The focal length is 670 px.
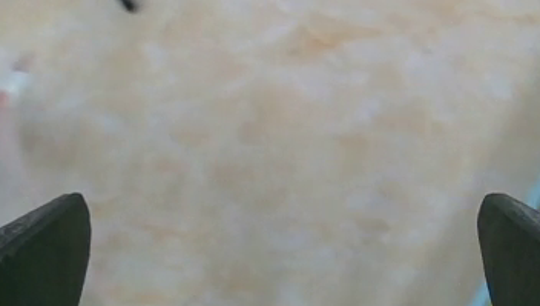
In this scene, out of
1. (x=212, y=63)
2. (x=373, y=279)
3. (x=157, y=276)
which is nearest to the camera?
(x=373, y=279)

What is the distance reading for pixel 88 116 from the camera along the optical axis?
0.453 meters

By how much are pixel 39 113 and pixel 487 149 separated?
297 mm

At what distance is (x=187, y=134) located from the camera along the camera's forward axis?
1.425ft

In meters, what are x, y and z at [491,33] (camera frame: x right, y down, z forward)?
(0.143, -0.077, 0.418)

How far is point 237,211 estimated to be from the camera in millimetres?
411

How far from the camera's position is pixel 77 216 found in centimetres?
14.1

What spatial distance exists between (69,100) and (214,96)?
0.334 ft

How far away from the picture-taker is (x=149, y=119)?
1.456 ft

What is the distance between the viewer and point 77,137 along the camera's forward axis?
449 mm

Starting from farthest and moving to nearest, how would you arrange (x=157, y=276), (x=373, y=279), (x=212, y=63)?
(x=212, y=63)
(x=157, y=276)
(x=373, y=279)

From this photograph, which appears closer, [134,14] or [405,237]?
[405,237]

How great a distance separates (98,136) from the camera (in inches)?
17.58

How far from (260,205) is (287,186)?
0.066ft

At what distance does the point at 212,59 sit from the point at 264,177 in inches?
3.66

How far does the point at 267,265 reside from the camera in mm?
397

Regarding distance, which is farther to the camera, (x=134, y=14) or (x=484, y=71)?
(x=134, y=14)

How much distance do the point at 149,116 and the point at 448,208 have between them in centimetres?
20.1

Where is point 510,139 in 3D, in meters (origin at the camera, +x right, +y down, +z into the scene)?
(0.145, -0.008, 0.394)

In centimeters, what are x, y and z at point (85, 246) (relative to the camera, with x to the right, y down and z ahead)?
(-4.0, 2.0, 14.7)

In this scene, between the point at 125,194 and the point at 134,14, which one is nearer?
the point at 125,194

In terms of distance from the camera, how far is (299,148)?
1.368 feet

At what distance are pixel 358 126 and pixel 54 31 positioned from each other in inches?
9.14
